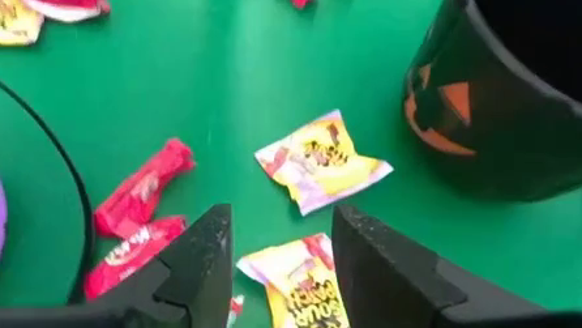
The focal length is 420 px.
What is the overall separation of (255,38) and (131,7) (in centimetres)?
12.1

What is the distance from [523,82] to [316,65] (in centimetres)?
19.0

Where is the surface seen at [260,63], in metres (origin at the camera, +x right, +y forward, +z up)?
(-0.028, 0.381, 0.090)

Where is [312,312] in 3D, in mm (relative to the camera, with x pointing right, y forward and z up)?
(12, 266, -91)

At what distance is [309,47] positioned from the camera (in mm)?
401

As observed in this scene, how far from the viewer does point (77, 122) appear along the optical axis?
31.7 centimetres

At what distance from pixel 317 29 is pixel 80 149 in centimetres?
24.5

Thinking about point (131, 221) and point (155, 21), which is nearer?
point (131, 221)

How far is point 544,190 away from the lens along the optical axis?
0.308 m

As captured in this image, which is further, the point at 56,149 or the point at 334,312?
the point at 56,149

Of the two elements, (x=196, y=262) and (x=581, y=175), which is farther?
(x=581, y=175)

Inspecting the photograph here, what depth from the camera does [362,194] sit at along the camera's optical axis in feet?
1.111

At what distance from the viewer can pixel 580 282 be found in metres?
0.341

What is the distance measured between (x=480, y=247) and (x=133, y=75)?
308 mm

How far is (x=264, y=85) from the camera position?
1.212 feet

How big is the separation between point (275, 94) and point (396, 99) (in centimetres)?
10.9

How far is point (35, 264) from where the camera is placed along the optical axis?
263 mm

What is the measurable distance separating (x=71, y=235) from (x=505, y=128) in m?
0.286

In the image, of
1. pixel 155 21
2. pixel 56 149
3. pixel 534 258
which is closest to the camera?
pixel 56 149

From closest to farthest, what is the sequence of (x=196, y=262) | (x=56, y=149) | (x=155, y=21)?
(x=196, y=262) → (x=56, y=149) → (x=155, y=21)

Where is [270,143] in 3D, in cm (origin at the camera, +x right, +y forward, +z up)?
(-1.7, 34.4, 1.7)

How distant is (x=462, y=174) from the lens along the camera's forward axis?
0.325 metres

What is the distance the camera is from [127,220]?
276mm
